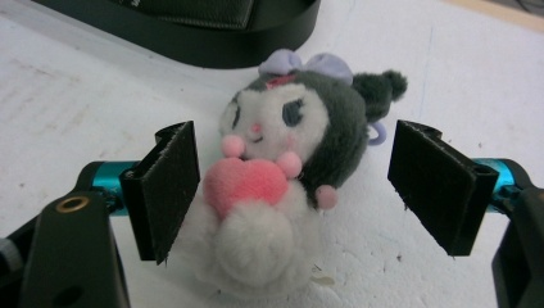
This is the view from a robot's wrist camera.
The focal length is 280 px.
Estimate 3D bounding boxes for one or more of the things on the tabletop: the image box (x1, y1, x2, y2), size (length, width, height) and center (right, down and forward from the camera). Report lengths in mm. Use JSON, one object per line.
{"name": "plush toy", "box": [180, 50, 407, 298], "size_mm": [125, 67, 56], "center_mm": [8, -1, 128]}

